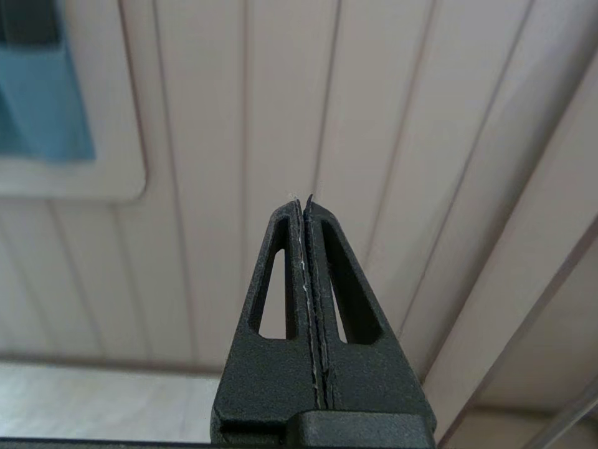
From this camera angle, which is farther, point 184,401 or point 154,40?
point 184,401

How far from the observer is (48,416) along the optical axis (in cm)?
94.5

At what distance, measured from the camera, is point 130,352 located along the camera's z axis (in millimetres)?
1024

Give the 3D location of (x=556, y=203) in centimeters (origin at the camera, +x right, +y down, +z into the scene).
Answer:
(36.2, -2.9, 59.7)

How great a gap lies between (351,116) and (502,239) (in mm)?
344

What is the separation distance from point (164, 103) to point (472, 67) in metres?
0.458

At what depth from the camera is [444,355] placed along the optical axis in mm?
912

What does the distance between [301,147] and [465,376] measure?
547mm

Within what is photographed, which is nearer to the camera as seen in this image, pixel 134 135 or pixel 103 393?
pixel 134 135

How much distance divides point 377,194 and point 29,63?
0.567 meters

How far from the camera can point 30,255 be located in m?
0.803

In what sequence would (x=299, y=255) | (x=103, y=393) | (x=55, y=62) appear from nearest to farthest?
(x=299, y=255) → (x=55, y=62) → (x=103, y=393)

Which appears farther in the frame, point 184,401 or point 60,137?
point 184,401

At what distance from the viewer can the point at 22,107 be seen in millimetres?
552

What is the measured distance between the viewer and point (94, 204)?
72.8 centimetres

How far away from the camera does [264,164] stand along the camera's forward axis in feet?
2.255

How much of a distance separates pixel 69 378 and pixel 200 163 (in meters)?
0.759

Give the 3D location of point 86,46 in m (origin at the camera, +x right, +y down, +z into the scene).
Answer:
(-0.297, -0.250, 0.543)

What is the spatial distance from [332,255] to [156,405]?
1.054 metres

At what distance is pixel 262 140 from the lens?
0.660 metres

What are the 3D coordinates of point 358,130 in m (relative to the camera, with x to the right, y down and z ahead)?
(0.093, -0.150, 0.653)

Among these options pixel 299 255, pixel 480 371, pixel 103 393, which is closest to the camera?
pixel 299 255

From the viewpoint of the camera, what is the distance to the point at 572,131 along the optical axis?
579 millimetres
